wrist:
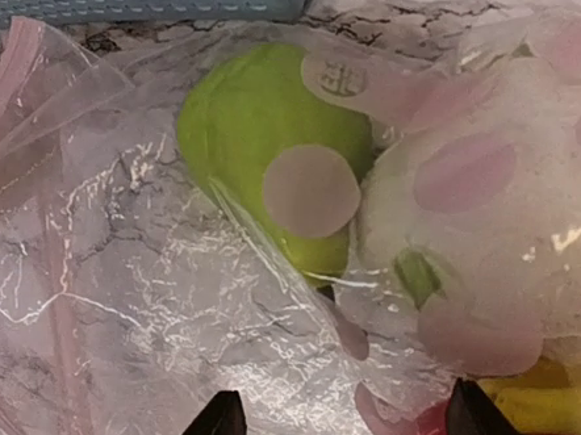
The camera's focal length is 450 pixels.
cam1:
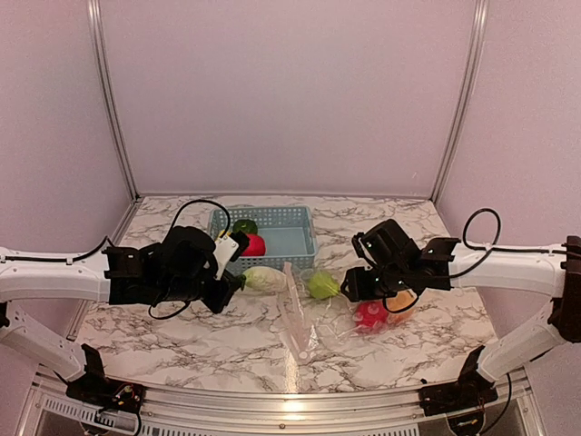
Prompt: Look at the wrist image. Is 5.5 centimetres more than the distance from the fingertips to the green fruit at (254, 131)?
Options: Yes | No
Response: No

